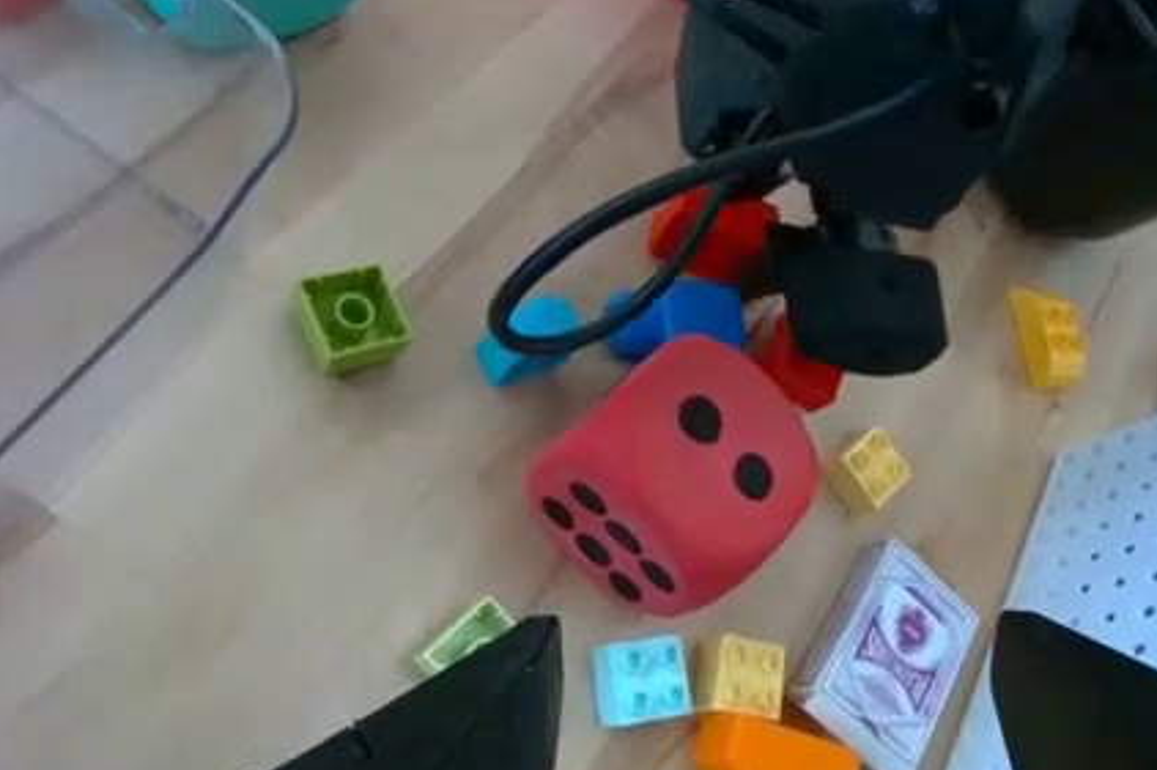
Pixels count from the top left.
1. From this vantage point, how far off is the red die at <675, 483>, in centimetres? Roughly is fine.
Around 30 cm
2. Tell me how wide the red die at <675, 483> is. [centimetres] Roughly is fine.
Around 10 cm
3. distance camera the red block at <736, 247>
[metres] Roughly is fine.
Around 0.41 m
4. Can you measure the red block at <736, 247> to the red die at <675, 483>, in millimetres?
Around 154 mm
